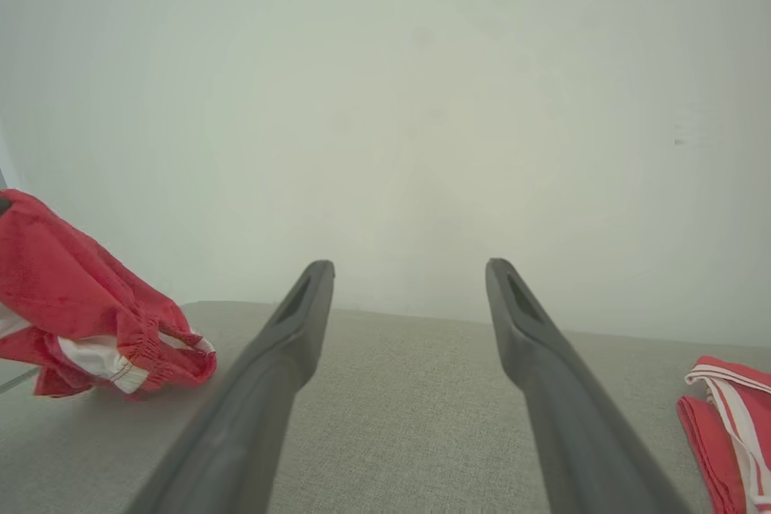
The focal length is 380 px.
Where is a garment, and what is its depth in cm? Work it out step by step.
Position in the image: (54, 302)
Endpoints: (23, 361), (104, 249)
Apparent size = sqrt((104 - 23)^2 + (361 - 249)^2) = 138 px
True size ≈ 10.3 cm
Depth = focal length * true size / apparent size = 380 * 10.3 / 138 = 28.4 cm
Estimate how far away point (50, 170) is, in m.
0.859
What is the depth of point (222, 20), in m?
0.598
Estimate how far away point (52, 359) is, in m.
0.293
